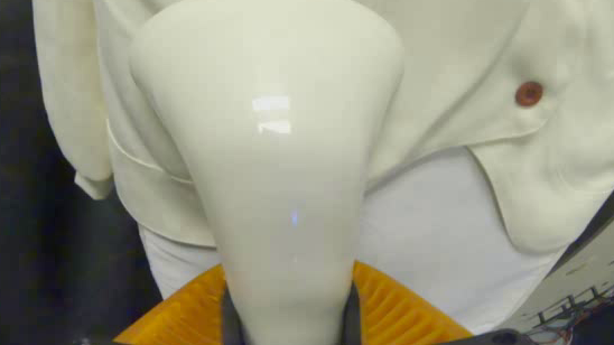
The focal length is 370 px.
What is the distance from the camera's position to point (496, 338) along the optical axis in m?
0.075

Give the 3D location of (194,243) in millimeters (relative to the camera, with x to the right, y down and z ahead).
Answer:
(-68, 52, 217)

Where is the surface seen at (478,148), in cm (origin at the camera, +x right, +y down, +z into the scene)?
(9.0, -1.2, 17.7)

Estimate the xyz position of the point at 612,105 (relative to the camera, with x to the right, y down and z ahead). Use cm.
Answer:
(18.9, -3.6, 16.4)

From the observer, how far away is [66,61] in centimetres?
16.3

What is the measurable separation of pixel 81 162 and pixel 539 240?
1.055 feet

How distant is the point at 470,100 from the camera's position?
0.158 metres

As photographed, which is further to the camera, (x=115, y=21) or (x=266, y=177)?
(x=115, y=21)

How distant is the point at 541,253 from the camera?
0.799 feet

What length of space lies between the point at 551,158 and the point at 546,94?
0.054 meters

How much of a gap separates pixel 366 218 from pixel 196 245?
0.106 metres

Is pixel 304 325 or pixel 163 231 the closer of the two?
pixel 304 325

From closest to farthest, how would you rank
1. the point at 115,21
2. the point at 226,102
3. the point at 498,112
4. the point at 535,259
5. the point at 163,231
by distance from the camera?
the point at 226,102 → the point at 115,21 → the point at 498,112 → the point at 163,231 → the point at 535,259

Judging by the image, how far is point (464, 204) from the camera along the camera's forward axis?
0.205 meters

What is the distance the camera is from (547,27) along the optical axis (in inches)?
5.18

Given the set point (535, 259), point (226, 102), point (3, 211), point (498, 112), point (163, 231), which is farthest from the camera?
point (3, 211)

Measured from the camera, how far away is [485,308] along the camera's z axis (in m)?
0.297

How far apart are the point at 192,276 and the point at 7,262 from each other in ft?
1.032

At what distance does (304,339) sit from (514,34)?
16.5cm

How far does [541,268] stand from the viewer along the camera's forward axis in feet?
0.867

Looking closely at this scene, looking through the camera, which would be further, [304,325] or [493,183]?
[493,183]

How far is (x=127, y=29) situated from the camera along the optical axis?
0.137 metres

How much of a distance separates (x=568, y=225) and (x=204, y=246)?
254mm
